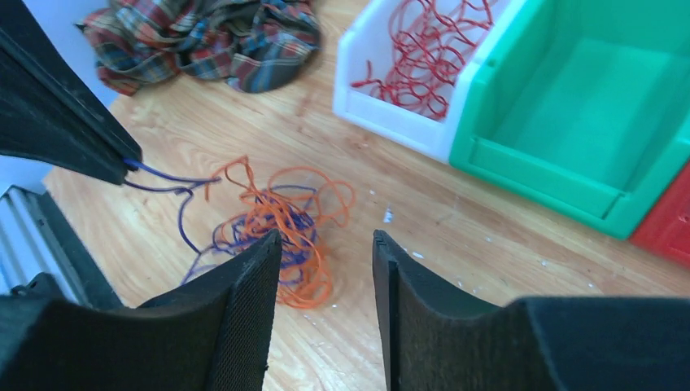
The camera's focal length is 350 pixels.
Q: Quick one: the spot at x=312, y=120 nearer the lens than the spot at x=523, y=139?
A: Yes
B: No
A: B
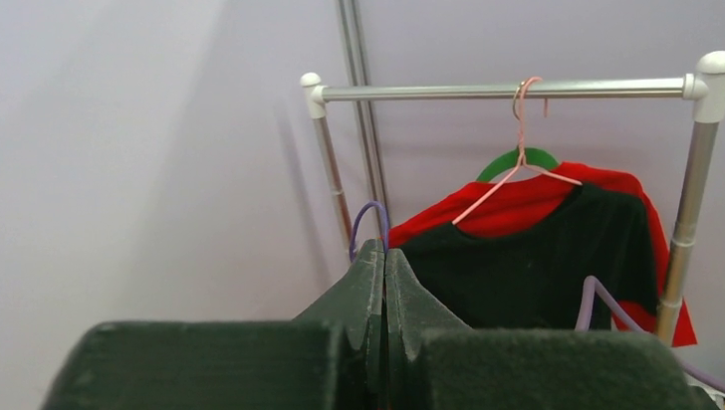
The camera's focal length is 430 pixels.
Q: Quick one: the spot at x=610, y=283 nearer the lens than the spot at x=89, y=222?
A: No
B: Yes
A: A
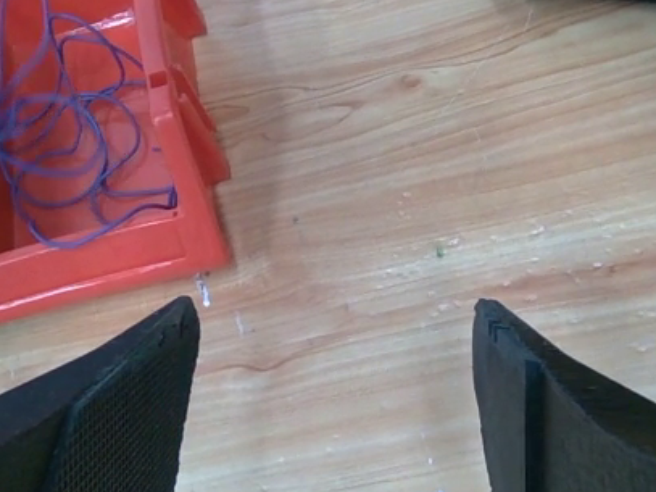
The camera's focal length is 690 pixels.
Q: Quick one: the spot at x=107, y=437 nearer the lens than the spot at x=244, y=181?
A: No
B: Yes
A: B
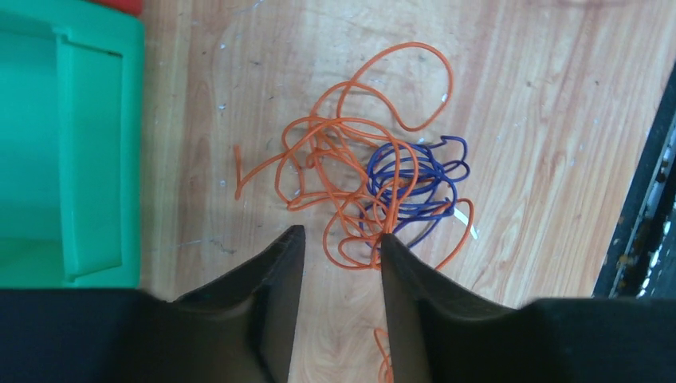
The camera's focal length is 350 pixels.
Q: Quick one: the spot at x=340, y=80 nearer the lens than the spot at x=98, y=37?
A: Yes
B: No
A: B
